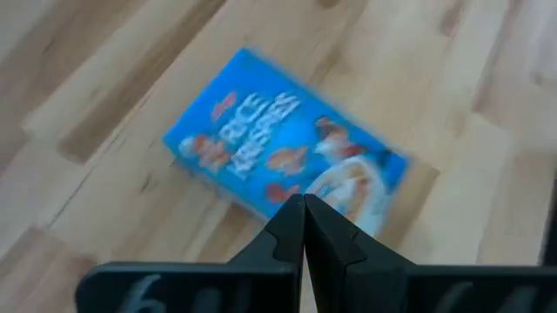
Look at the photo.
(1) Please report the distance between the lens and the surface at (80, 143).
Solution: about 6.7in
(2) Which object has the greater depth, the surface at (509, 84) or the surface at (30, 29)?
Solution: the surface at (509, 84)
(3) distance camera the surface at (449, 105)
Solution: about 9.3in
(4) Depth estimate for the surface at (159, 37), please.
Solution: about 7.8in
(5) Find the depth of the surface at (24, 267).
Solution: about 5.9in
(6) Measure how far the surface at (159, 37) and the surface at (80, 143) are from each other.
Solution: about 3.5in
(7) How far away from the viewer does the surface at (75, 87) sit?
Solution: about 7.0in
